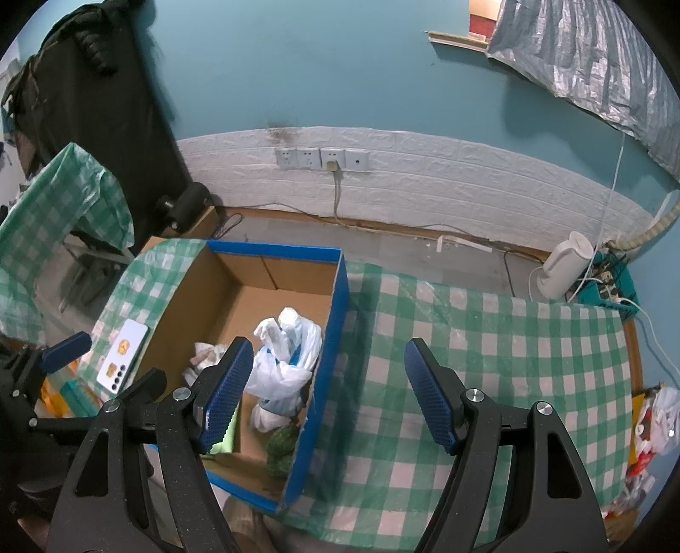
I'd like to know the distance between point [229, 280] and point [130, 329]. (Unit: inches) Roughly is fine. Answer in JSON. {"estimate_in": 10}
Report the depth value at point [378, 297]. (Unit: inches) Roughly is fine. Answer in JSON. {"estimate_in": 16}
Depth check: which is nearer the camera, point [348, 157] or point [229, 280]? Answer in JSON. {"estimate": "point [229, 280]"}
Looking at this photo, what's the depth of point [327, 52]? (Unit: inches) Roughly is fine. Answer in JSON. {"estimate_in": 21}
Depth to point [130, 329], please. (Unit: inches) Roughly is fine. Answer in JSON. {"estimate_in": 17}
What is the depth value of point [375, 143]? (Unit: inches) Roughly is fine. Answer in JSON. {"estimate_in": 29}
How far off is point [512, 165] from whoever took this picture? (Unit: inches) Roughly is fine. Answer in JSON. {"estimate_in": 24}
